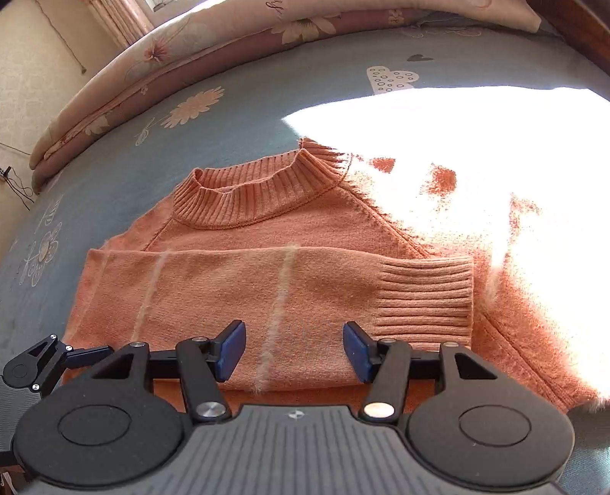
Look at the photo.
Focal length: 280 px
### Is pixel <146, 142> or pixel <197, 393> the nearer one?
pixel <197, 393>

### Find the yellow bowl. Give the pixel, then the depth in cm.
Not found

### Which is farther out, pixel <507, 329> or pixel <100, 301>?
pixel <100, 301>

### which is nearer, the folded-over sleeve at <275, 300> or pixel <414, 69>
folded-over sleeve at <275, 300>

